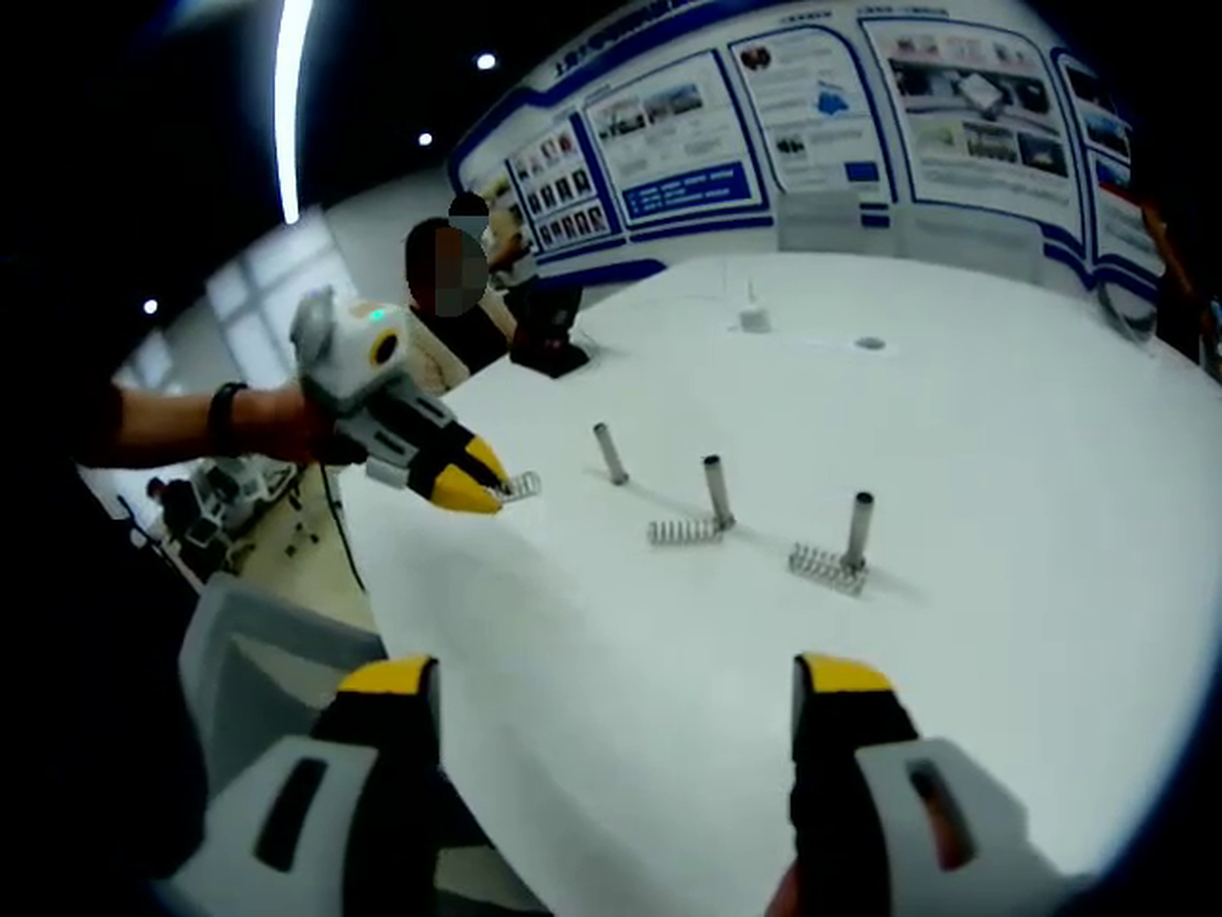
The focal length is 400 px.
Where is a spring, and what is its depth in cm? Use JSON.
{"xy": [676, 530], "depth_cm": 29.4}
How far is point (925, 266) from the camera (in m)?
0.625
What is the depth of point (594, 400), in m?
0.506
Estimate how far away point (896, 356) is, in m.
0.378
